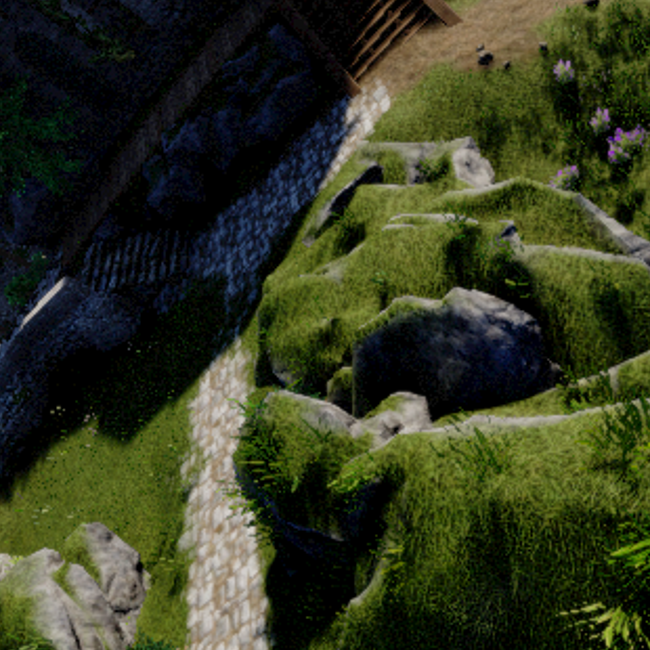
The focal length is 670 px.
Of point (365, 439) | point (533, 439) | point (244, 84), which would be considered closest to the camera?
point (533, 439)

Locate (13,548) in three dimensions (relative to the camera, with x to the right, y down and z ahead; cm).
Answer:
(-953, 682, 2096)

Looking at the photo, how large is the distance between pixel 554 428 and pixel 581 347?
3.22 m

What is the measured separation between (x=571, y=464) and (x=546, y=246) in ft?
16.7

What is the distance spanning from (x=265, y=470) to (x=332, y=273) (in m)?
4.84

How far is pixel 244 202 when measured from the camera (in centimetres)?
2006

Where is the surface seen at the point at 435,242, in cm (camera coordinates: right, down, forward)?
(202, -152, 1216)

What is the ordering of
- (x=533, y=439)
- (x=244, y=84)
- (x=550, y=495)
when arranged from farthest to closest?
1. (x=244, y=84)
2. (x=533, y=439)
3. (x=550, y=495)

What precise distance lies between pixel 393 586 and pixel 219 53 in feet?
60.1

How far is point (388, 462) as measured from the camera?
8.99 m

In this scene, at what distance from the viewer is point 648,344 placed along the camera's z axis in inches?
397

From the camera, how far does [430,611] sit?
7.68 metres

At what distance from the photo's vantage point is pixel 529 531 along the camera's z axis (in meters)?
7.01

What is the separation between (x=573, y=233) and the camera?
11.4 m

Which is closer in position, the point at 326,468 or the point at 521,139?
the point at 326,468

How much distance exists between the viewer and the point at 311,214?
16.9 metres

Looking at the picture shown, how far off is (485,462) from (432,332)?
3.48m

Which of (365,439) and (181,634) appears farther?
(181,634)

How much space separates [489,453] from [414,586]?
5.97 ft

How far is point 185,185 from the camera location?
21.3 m

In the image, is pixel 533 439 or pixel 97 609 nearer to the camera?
pixel 533 439

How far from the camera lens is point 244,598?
1181 cm

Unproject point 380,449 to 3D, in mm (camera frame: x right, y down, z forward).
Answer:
(778, 1711, 9324)
